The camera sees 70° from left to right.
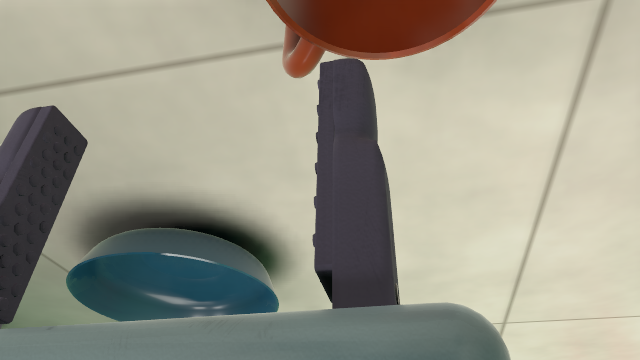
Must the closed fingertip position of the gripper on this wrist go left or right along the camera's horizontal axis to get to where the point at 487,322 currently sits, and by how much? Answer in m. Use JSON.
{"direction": "right", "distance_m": 0.020}

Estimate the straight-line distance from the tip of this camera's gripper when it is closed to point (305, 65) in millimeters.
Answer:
65

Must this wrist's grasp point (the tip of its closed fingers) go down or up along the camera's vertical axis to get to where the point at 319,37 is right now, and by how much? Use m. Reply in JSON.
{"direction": "up", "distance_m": 0.025}

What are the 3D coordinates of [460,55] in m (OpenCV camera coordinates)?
(0.083, -0.074, 0.270)

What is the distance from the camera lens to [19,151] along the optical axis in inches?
4.49

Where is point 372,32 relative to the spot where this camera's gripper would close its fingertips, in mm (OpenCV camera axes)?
(18, -30, 50)

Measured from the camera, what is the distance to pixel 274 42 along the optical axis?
26.5 cm

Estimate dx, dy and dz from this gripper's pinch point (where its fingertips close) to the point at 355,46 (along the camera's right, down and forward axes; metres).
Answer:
(0.012, -0.023, 0.045)

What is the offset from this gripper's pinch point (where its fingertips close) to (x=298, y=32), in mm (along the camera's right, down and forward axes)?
(-8, -26, 36)

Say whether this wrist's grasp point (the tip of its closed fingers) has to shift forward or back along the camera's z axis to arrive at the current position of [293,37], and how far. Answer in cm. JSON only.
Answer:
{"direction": "forward", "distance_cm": 8.2}

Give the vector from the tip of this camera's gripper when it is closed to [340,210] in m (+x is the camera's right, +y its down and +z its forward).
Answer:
(0.003, 0.029, -0.034)

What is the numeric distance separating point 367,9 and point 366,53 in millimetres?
26

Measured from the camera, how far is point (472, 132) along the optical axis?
1.059ft

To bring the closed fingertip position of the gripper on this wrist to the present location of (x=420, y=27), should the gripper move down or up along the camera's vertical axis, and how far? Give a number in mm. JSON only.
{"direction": "up", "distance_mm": 30}

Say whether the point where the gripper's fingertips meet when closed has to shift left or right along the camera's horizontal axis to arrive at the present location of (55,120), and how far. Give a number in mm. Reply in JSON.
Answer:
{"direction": "left", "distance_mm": 72}

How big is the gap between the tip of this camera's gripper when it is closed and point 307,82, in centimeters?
17.7

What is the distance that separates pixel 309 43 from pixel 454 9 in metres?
0.052

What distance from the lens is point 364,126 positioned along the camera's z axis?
0.318 ft

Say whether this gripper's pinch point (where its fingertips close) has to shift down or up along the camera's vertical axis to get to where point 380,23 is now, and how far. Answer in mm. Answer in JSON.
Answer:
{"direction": "up", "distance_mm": 34}
